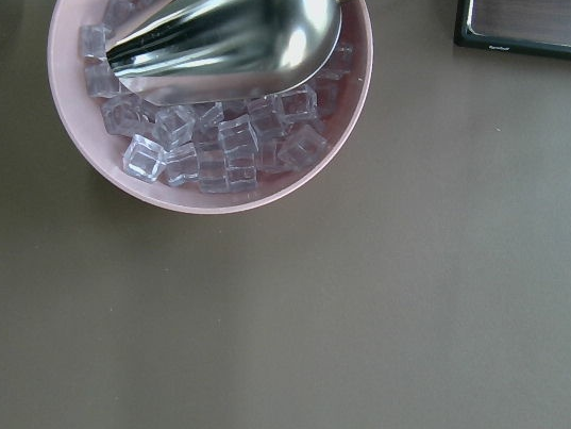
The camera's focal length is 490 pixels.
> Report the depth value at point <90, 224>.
About 40 cm
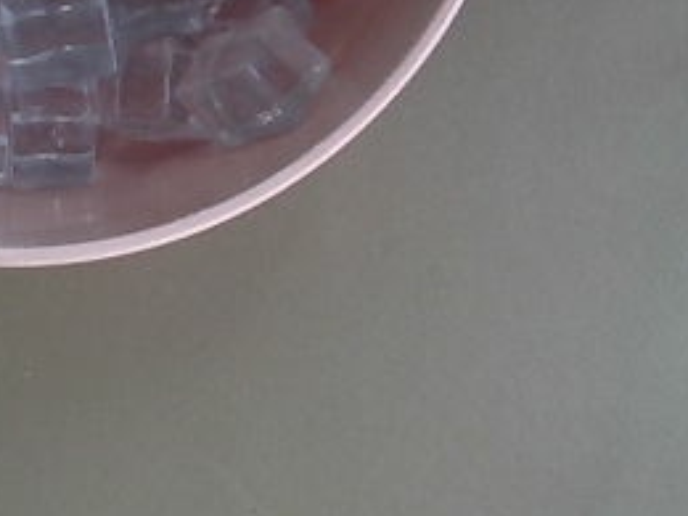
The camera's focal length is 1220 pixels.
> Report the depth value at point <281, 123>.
About 26 cm
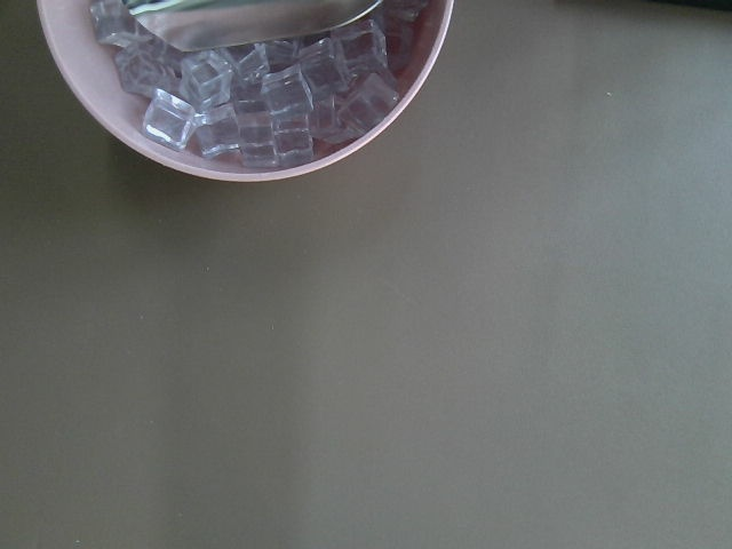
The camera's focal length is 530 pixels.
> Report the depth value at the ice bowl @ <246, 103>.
About 29 cm
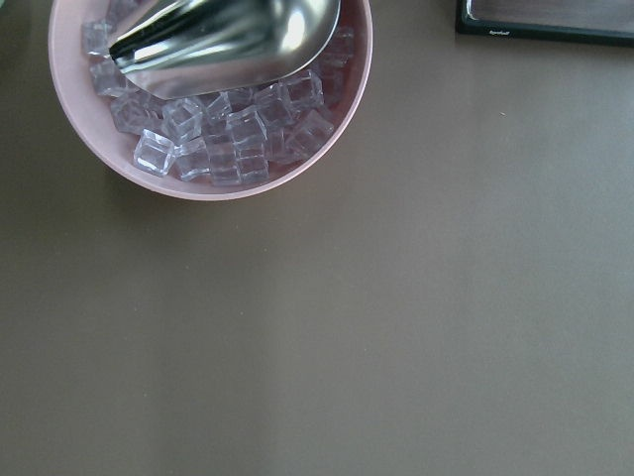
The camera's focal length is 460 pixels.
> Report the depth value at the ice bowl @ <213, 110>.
About 32 cm
